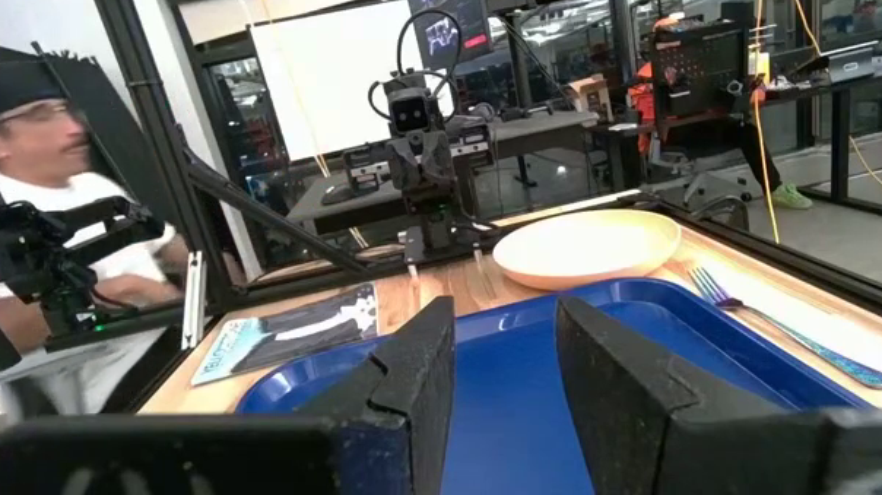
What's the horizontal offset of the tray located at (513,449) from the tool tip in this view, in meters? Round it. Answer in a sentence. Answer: The lateral shift required before the jaws line up with the tray located at (513,449) is 0.02 meters to the right.
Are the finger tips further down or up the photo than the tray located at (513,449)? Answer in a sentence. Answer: The finger tips are further up in the photo.
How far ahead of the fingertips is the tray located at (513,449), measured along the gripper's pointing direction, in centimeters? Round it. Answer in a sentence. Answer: Along the tool axis, the tray located at (513,449) sits beyond the tool tip by 17 centimeters.
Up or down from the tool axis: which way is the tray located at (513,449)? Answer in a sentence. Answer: In the tool frame, pointing straight at the tray located at (513,449) requires the gripper to move down.
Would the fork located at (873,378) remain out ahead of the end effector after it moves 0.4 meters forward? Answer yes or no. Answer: no
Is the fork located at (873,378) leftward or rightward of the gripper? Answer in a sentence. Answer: The fork located at (873,378) lies to the gripper's right.
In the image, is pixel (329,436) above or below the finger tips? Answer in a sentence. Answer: Pixel (329,436) appears below the finger tips in the image.
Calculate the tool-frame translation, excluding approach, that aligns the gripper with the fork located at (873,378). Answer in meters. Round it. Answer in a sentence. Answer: To line the gripper up with the fork located at (873,378) in its own frame, it should move 0.29 meters to the right and 0.16 meters down.
